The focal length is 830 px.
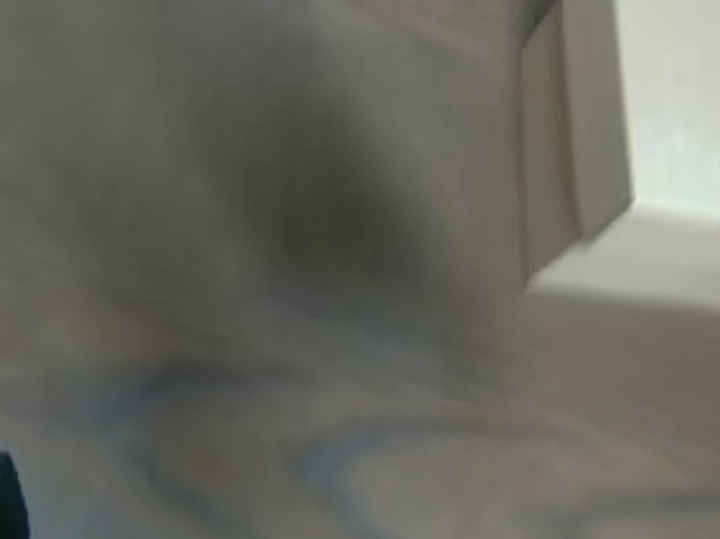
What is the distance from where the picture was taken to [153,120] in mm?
375

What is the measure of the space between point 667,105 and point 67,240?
25.0cm

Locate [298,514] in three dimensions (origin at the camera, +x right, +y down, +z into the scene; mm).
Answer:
(-24, 97, 336)

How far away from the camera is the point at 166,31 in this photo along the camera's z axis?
391mm

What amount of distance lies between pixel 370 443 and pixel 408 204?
0.368 ft

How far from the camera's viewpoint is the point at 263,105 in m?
0.390

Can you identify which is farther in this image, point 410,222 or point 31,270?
point 410,222

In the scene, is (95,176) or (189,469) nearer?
(189,469)

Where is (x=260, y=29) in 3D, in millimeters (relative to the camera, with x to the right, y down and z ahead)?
(-49, -119, 404)

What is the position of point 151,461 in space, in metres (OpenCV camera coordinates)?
(-0.080, 0.074, 0.330)

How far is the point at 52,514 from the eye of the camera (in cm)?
31.7

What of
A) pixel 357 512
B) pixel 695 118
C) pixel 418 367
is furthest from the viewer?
pixel 418 367

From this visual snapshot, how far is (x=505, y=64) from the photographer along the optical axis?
0.432 m

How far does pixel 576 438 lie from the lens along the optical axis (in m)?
0.374

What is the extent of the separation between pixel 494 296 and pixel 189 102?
16.8 cm

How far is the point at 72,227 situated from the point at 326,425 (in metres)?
0.135

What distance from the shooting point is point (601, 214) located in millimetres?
319

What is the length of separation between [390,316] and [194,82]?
0.142m

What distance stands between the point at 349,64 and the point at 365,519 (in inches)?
8.44

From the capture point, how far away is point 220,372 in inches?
13.66

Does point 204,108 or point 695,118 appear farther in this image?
point 204,108

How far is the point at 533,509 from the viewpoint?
0.359 m

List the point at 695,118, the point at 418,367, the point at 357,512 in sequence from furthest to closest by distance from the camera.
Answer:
the point at 418,367
the point at 357,512
the point at 695,118
